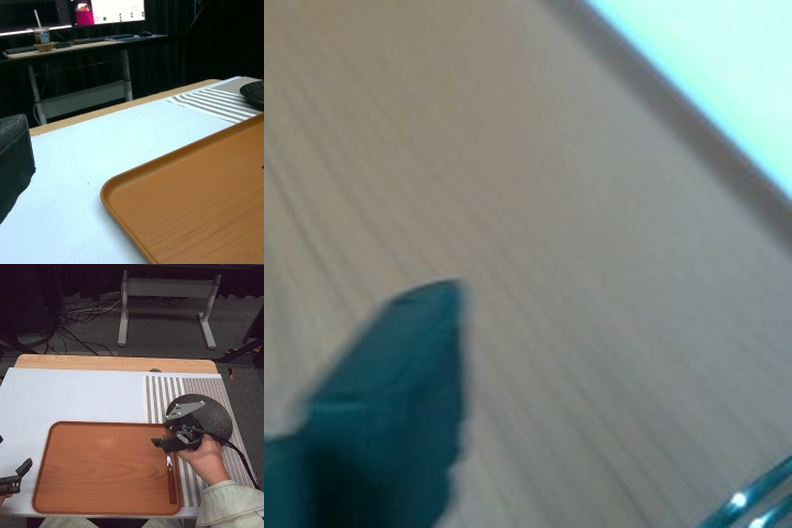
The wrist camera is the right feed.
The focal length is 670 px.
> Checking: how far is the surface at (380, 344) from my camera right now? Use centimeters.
8.2 cm
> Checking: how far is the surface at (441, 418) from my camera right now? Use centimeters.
8.4 cm
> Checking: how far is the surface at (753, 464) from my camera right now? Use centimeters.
16.5 cm
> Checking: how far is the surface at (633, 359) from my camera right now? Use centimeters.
18.2 cm
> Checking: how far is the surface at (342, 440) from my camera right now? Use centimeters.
6.8 cm
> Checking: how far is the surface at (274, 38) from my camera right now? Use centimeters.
25.2 cm
